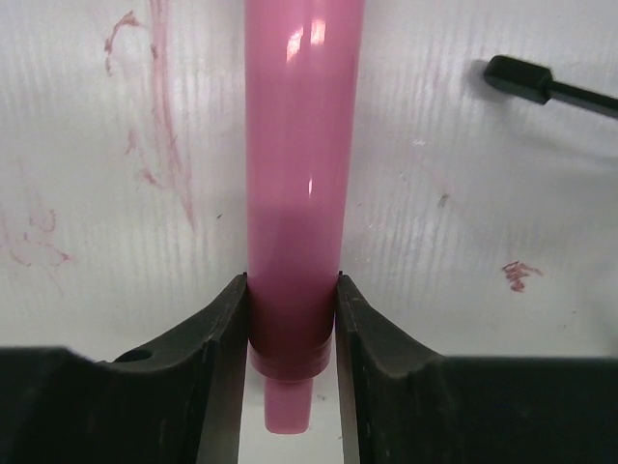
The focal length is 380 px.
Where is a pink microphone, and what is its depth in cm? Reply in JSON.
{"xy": [301, 43], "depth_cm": 9.7}
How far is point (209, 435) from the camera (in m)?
0.081
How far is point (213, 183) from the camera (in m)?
0.142
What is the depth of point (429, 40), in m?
0.131
